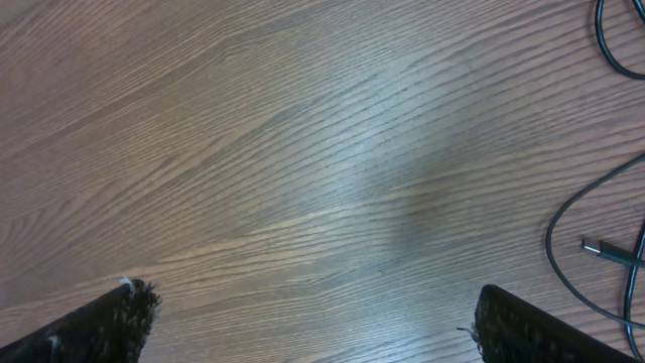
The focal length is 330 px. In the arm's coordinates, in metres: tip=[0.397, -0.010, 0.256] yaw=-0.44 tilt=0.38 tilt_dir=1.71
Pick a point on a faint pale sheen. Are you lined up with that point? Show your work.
Faint pale sheen: pixel (383, 151)
Going straight down, the gripper lands at: (374, 185)
Gap right in the picture ≈ 0.008 m
Gap up in the picture ≈ 0.036 m
Picture right, in the arm's axes = (cos(yaw), sin(yaw)) = (cos(-0.44), sin(-0.44)) = (0.905, -0.426)
Picture up, in the arm's axes = (-sin(yaw), cos(yaw)) = (0.426, 0.905)
Move = gap right × picture right + gap up × picture up = 0.008 × (0.905, -0.426) + 0.036 × (0.426, 0.905) = (0.023, 0.029) m
Target = tip + move = (0.397, -0.010) + (0.023, 0.029) = (0.420, 0.019) m
Distance to move = √(0.023² + 0.029²) = 0.037 m
Lined up (within 0.02 m)? 0.037 ≥ 0.02, so no
